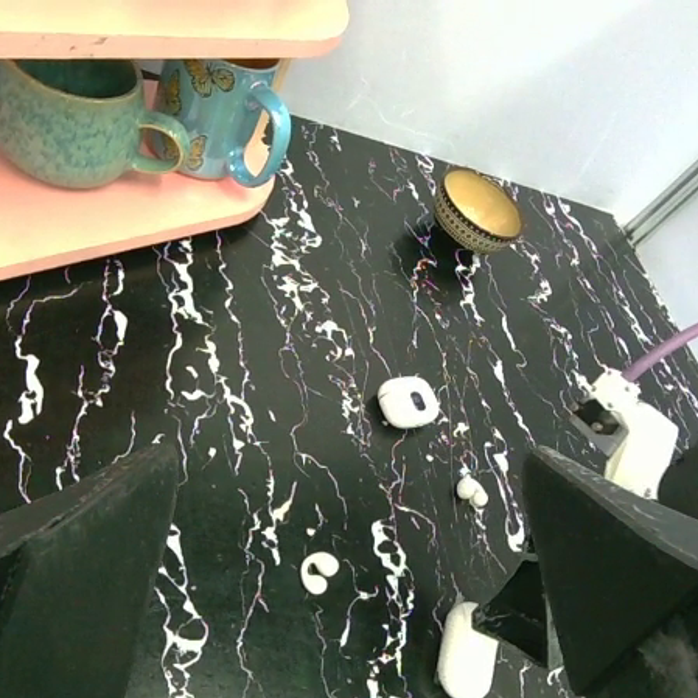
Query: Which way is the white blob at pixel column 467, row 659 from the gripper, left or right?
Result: Confirmed: right.
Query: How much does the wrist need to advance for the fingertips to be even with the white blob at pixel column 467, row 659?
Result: 39 mm or so.
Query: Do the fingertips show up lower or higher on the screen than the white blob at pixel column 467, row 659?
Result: The fingertips are higher in the shot.
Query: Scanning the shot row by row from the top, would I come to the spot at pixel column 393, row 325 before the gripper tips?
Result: Yes.
